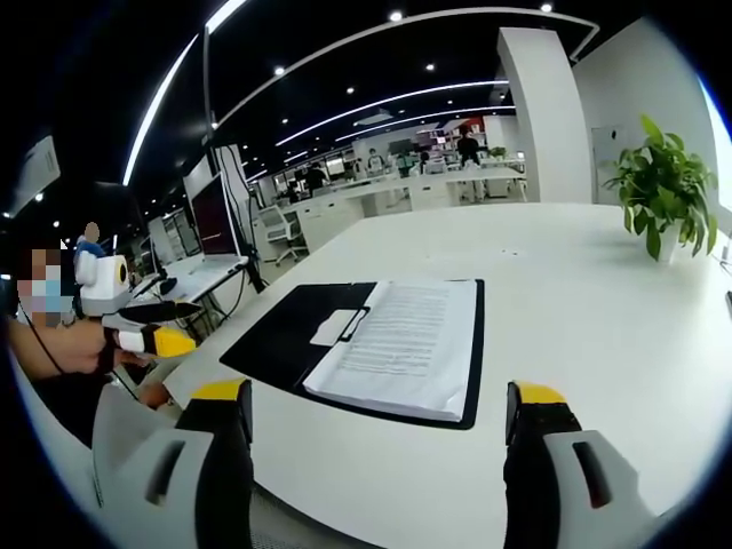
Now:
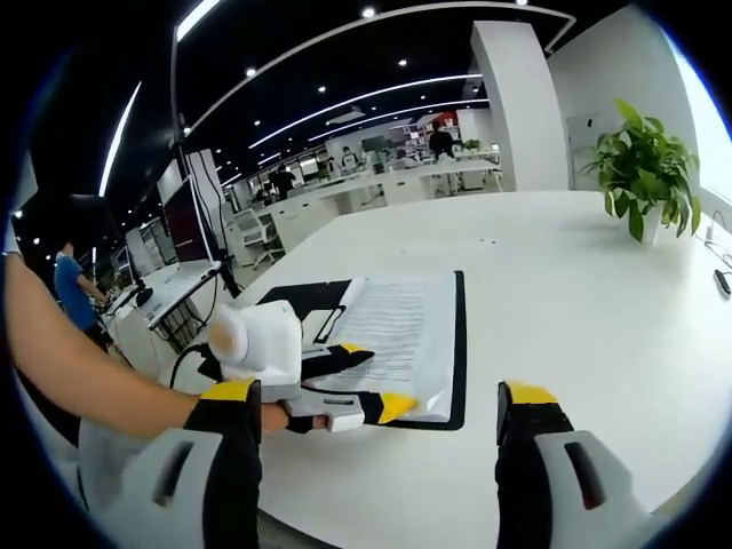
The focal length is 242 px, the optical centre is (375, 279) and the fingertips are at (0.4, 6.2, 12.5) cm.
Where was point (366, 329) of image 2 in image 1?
[388, 330]
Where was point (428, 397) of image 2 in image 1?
[443, 396]
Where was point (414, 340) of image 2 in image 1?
[433, 340]
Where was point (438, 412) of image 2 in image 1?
[451, 410]
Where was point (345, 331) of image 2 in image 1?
[369, 330]
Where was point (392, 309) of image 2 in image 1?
[414, 312]
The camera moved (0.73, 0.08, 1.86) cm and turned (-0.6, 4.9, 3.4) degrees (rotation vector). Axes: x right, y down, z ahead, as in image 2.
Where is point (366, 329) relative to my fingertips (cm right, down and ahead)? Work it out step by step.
In image 1: (388, 330)
Lens distortion: small
Corrected for the turn = (388, 330) rotated by (0.6, -4.9, -3.4) degrees = (370, 327)
Parallax in x = 370 - 366 = 4 px, too small to triangulate
Estimated depth ≈ 36.2 cm
Right of the camera = (x - centre x) * depth / focal length = (366 - 375) * 36.2 / 242 = -1.3 cm
Down from the camera = (y - centre y) * depth / focal length = (329 - 279) * 36.2 / 242 = 7.5 cm
Offset = (right, down, depth) - fingertips = (-1.3, 7.5, 36.2) - (0.4, 6.2, 12.5) = (-1.7, 1.3, 23.7) cm
Is that point where the fingertips would close? no
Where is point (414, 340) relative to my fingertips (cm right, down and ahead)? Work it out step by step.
In image 1: (433, 340)
Lens distortion: small
Corrected for the turn = (433, 340) rotated by (0.6, -4.9, -3.4) degrees = (415, 333)
Parallax in y = 333 - 340 = -7 px, too small to triangulate
Estimated depth ≈ 31.6 cm
Right of the camera ≈ 5.3 cm
Down from the camera ≈ 8.1 cm
Offset = (right, down, depth) - fingertips = (5.3, 8.1, 31.6) - (0.4, 6.2, 12.5) = (4.9, 1.9, 19.1) cm
Is that point where the fingertips would close? no
